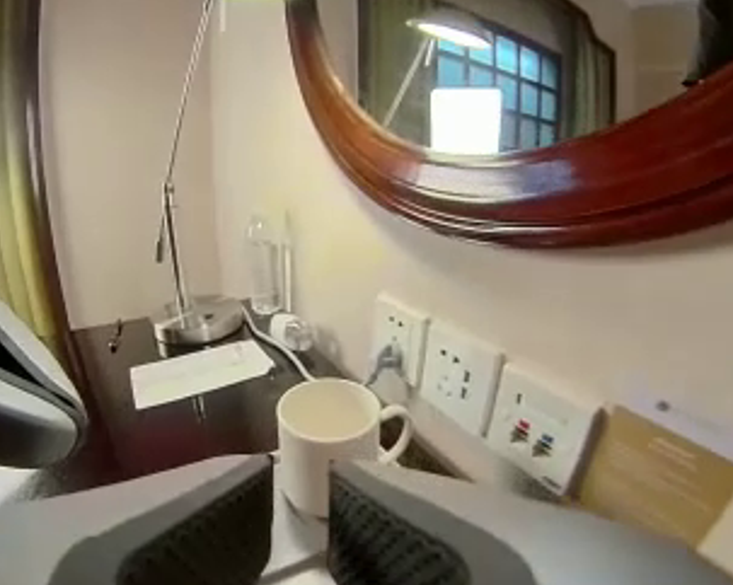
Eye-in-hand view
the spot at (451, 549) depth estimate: 2.5 inches
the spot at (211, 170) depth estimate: 45.8 inches
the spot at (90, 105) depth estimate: 34.7 inches
